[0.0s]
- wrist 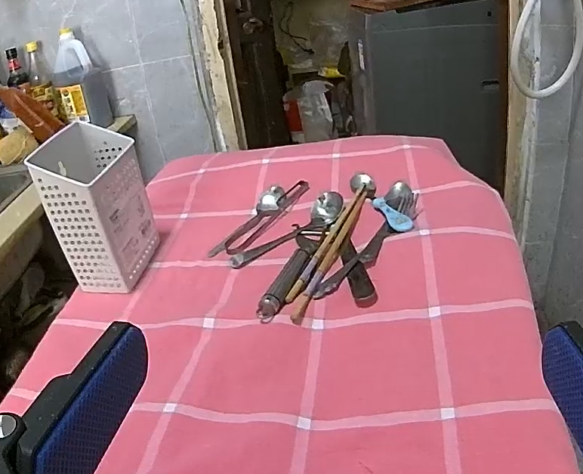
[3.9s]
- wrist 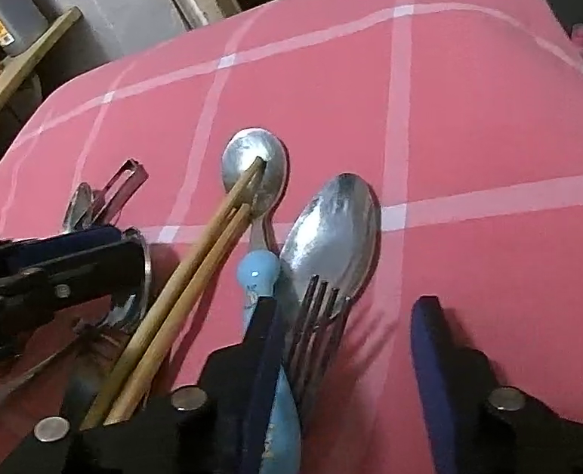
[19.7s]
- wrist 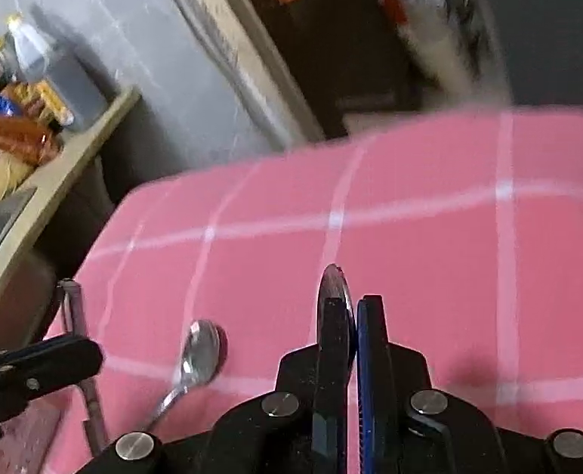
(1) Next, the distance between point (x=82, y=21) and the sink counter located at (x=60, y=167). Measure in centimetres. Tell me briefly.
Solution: ~25.5 cm
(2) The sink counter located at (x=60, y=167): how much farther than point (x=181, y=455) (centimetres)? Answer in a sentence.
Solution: Depth difference is 62.0 cm.
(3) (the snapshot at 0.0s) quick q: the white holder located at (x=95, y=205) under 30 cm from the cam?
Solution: Nope.
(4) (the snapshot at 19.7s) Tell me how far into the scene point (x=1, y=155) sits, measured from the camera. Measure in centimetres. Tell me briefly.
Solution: Looks like 74.5 cm.
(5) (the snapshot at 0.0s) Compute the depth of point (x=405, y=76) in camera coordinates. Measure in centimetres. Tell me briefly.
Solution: Depth: 130.5 cm.
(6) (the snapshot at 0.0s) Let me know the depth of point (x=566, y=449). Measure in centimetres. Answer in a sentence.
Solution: It's about 24.6 cm away.
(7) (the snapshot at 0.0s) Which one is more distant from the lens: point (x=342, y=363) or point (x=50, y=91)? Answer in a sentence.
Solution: Point (x=50, y=91) lies farther out.
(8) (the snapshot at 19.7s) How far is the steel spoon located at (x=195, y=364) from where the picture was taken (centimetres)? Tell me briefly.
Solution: Estimated at 26.9 cm.
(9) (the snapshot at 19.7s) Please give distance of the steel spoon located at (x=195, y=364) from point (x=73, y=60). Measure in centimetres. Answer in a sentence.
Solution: They're about 65.6 cm apart.
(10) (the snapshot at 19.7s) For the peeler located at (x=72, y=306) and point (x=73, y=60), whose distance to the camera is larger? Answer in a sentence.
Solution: It's point (x=73, y=60).
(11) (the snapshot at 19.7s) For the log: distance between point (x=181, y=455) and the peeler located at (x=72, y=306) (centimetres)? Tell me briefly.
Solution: Roughly 15.1 cm.
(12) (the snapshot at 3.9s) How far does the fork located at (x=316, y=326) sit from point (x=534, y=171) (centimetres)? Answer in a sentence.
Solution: It's about 8.3 cm.
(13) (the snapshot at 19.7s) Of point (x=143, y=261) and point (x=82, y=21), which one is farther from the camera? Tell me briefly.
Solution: Farther: point (x=82, y=21)
